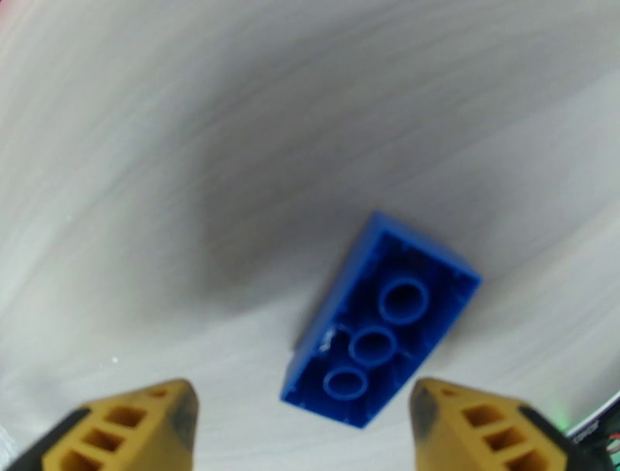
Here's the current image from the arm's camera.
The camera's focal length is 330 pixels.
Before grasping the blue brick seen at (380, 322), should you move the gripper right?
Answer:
yes
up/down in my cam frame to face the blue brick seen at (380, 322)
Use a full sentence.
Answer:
To aim directly at the blue brick seen at (380, 322), the end effector must shift, in its own camera frame, up.
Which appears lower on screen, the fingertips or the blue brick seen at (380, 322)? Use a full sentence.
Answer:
In the frame, the fingertips appear lower than the blue brick seen at (380, 322).
